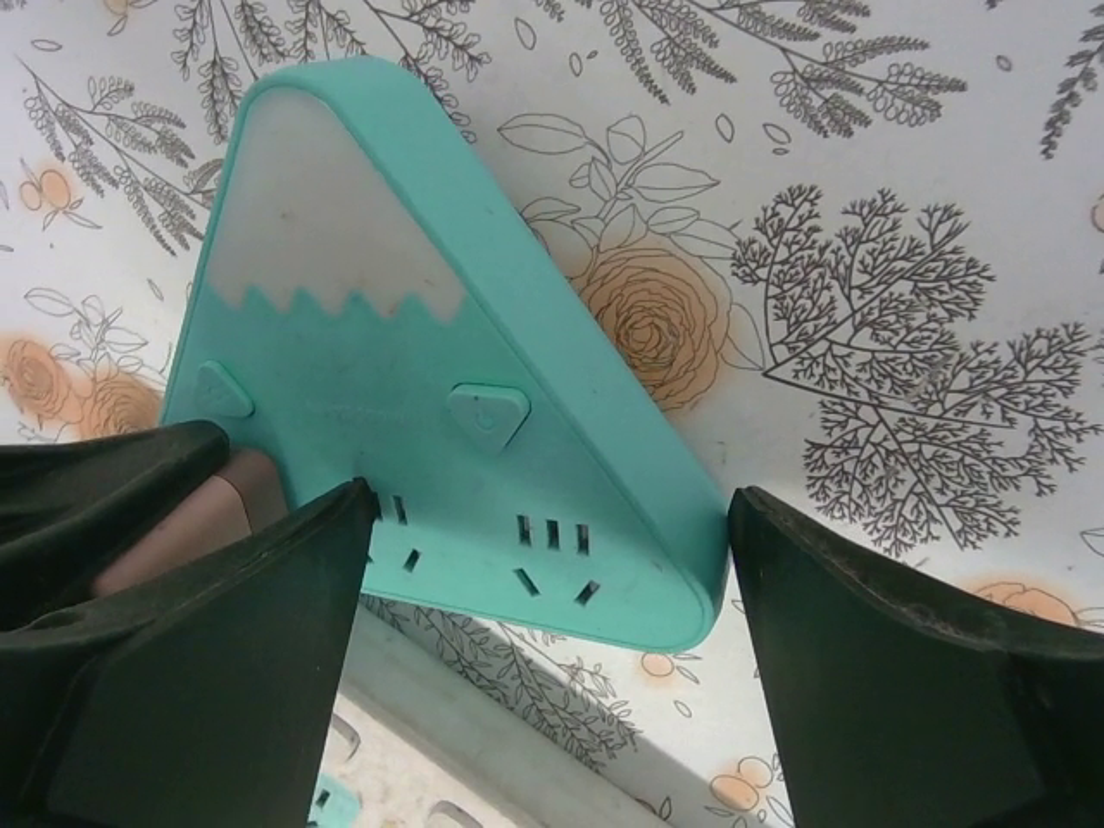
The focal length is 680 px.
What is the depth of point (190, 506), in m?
0.13
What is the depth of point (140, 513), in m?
0.12
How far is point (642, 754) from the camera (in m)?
0.19
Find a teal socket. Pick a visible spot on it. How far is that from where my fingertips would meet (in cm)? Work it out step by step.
Where the fingertips would meet: at (547, 498), depth ~ 14.9 cm
Teal socket: at (380, 328), depth ~ 12.5 cm
Ahead = object depth - fingertip depth = 12.5 - 14.9 = -2.4 cm
Right of the fingertips ~ -3.1 cm
Down from the fingertips ~ -3.4 cm
Distance = sqrt(ahead**2 + right**2 + down**2) = sqrt((-2.4)**2 + (-3.1)**2 + (-3.4)**2) = 5.2 cm
